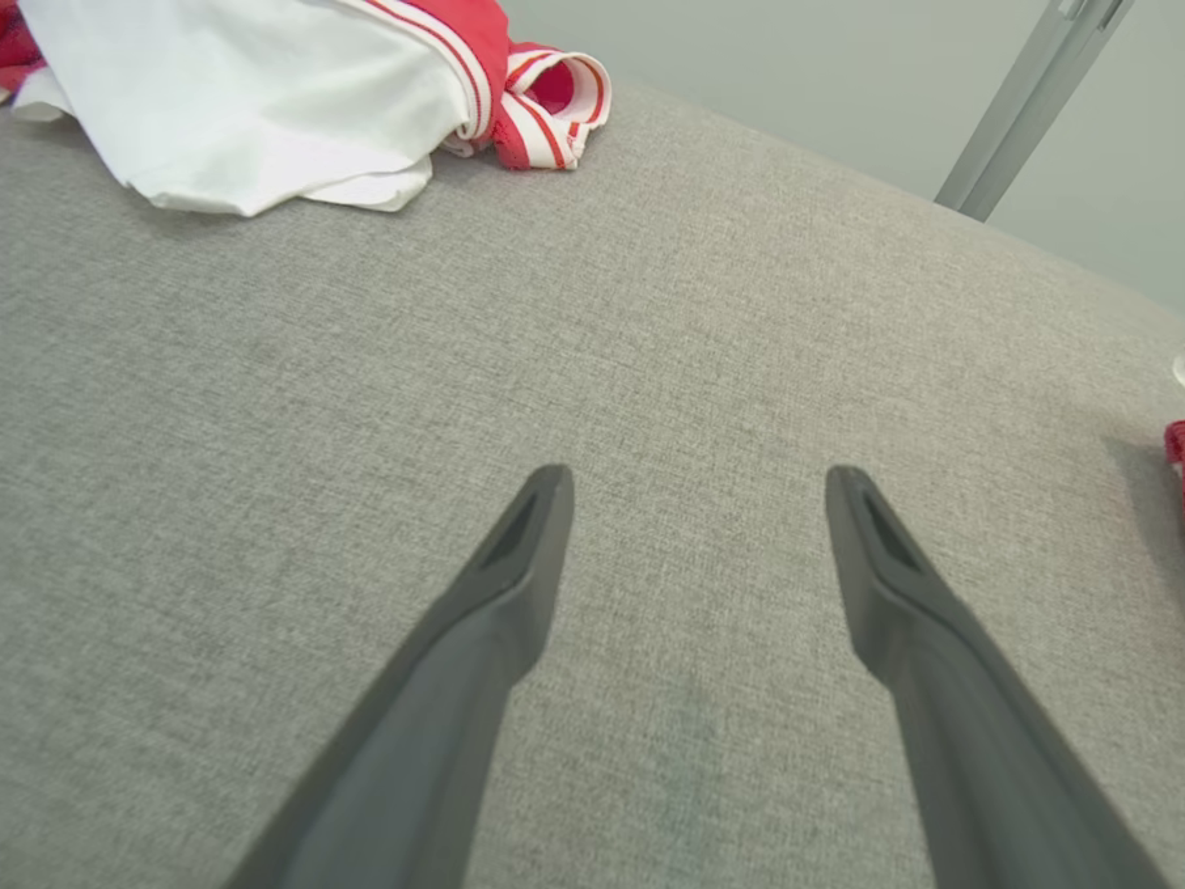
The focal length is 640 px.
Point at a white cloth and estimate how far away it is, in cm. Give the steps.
Pixel: (252, 102)
Edges: (15, 108), (468, 108)
Size in the image = 468 - 15 = 453 px
Physical size ≈ 14.5 cm
Distance = focal length * physical size / size in the image = 640 * 14.5 / 453 = 20.5 cm
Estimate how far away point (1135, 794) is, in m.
0.155
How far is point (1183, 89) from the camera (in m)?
0.601
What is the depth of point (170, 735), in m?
0.114
